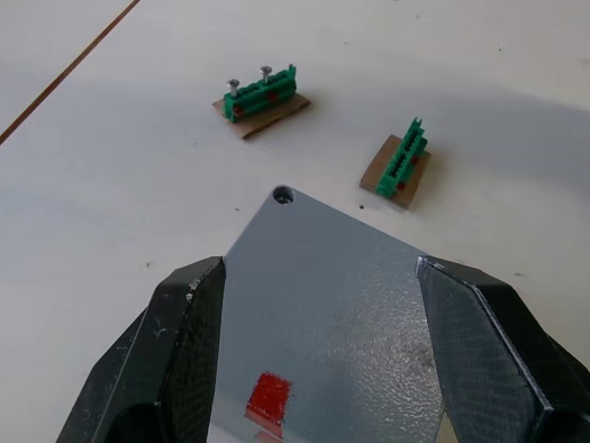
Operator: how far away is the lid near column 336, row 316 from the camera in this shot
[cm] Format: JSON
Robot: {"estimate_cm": 13.3}
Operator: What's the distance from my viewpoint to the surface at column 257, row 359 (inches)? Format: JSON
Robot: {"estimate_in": 4.8}
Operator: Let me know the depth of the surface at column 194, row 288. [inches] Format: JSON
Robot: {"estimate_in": 2.9}
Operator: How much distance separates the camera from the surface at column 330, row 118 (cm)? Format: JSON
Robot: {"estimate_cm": 26.4}
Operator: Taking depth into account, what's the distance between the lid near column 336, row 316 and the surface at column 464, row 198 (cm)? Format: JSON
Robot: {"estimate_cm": 14.0}
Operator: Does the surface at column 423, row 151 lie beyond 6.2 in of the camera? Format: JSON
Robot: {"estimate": true}
